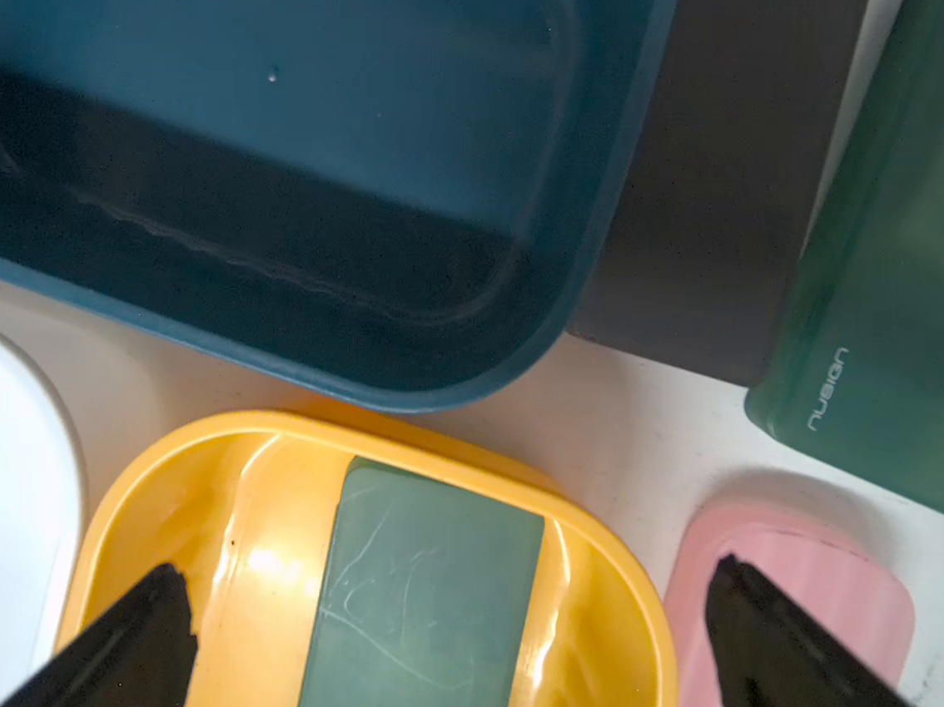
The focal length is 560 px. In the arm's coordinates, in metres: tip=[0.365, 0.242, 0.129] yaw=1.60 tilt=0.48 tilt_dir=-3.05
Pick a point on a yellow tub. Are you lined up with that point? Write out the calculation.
Yellow tub: at (250, 470)
Where the gripper would land: (457, 478)
Gap right in the image ~ -0.078 m
Gap up in the image ~ -0.018 m
Image right, in the arm's axes = (cos(yaw), sin(yaw)) = (cos(1.60), sin(1.60)) = (-0.029, 1.000)
Image up, in the arm's axes = (-sin(yaw), cos(yaw)) = (-1.000, -0.029)
Move = gap right * image right + gap up * image up = -0.078 * (-0.029, 1.000) + (-0.018) * (-1.000, -0.029) = (0.020, -0.077) m
Target = tip + move = (0.365, 0.242) + (0.020, -0.077) = (0.385, 0.165) m
Distance to move = sqrt(0.020**2 + (-0.077)**2) = 0.080 m
Lined up (within 0.02 m)? 0.080 >= 0.02, so no
